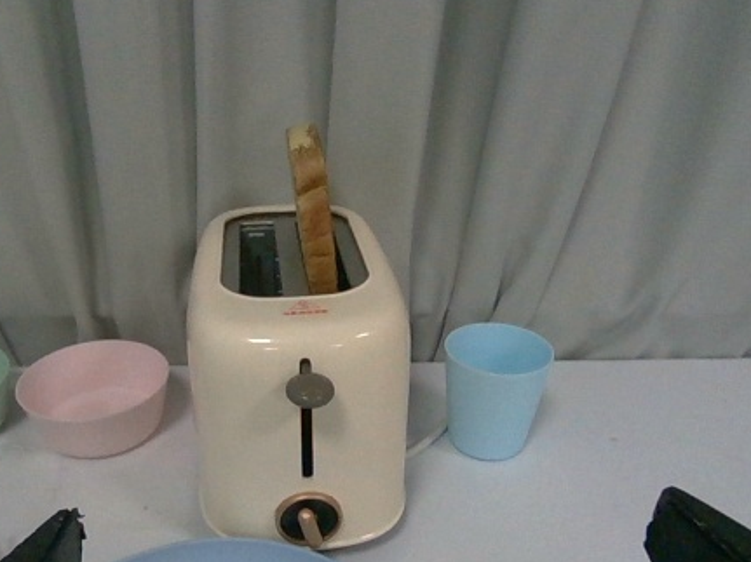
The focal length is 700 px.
1. Estimate the distance between the camera and the cream toaster. I need it in meters.
That's 0.364 m.
